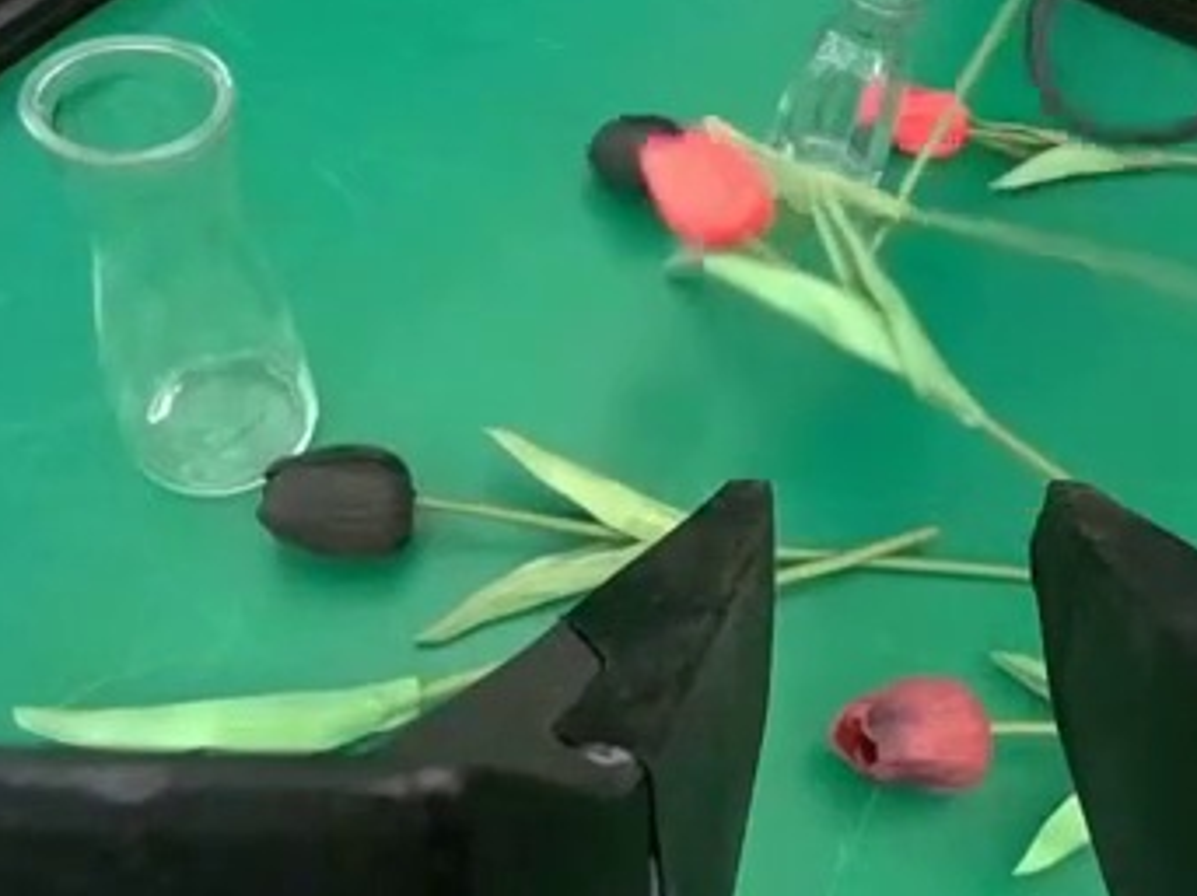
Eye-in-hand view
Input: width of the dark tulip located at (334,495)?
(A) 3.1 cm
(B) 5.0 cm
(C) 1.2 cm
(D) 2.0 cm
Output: A
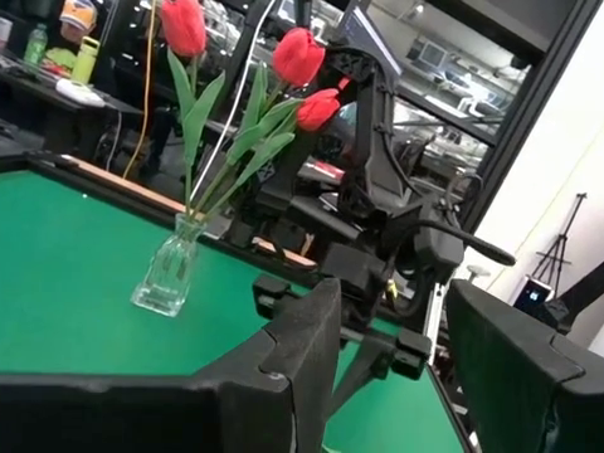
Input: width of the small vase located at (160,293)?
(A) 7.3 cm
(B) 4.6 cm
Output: B
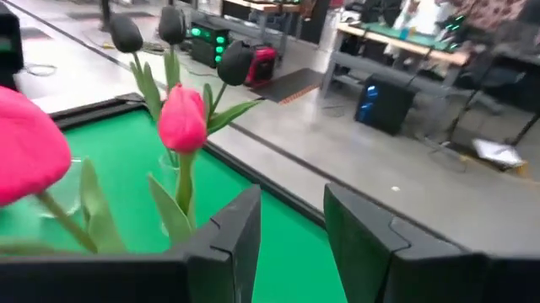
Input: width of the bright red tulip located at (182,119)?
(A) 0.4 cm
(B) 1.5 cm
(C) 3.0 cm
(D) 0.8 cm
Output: C
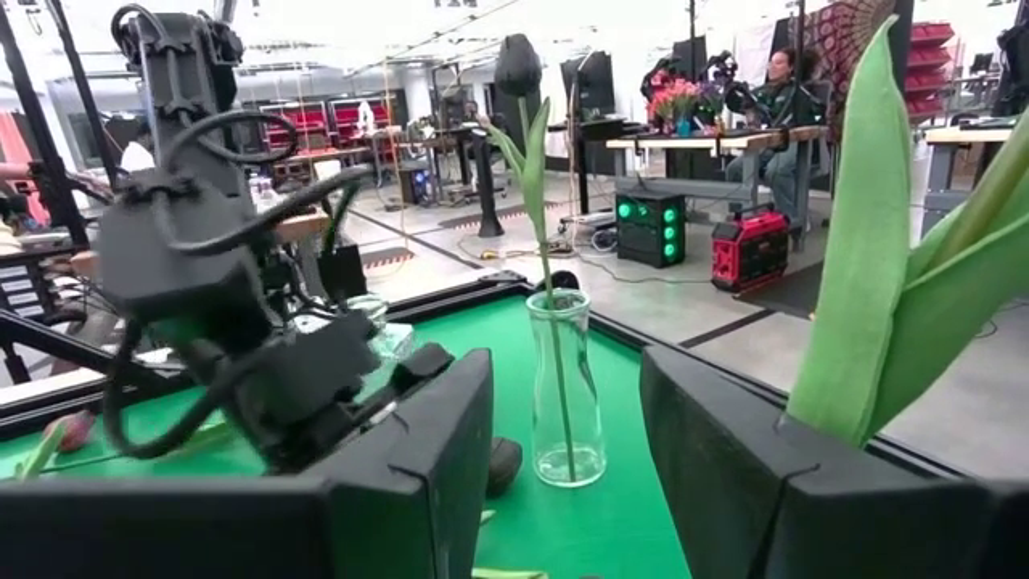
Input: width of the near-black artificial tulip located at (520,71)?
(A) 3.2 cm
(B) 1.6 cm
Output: A
